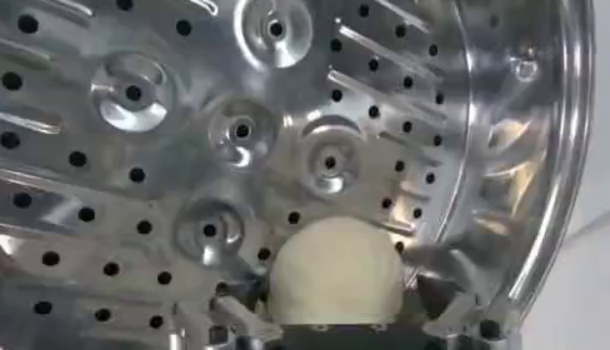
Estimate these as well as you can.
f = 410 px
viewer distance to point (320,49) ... 21 cm
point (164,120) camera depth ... 19 cm
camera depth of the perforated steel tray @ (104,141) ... 18 cm
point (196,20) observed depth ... 18 cm
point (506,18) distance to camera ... 21 cm
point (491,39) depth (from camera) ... 22 cm
